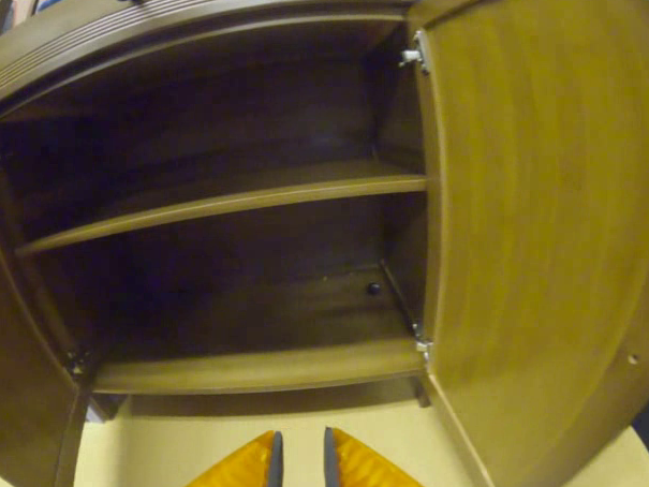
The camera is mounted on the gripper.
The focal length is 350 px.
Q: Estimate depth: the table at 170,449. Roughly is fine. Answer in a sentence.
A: The range from the camera to the table at 170,449 is 43 cm.
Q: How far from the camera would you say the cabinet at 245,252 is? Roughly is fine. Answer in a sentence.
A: Measured from the camera, the cabinet at 245,252 is 75 cm away.
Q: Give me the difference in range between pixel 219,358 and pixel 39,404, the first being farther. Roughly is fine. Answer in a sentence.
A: Pixel 219,358 is more remote from the camera than pixel 39,404 by 25 cm.
